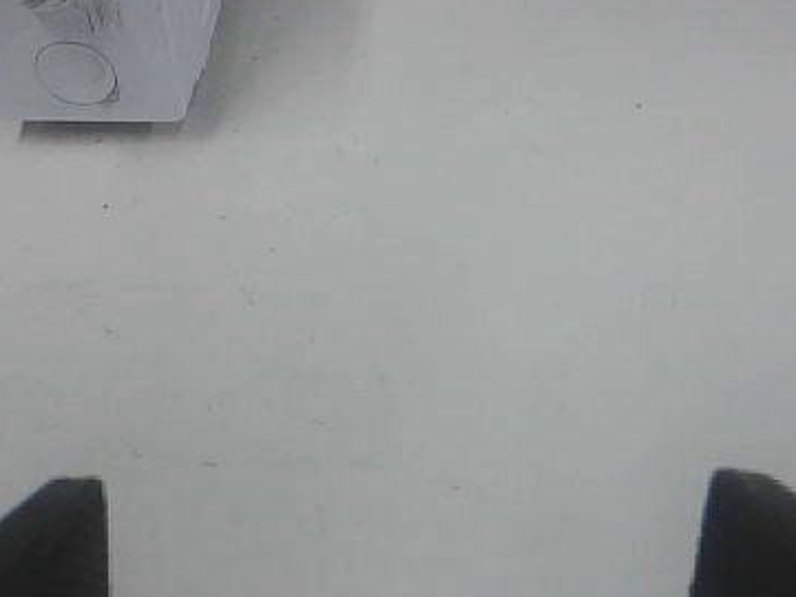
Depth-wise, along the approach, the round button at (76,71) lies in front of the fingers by 41 cm.
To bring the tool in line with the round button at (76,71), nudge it left.
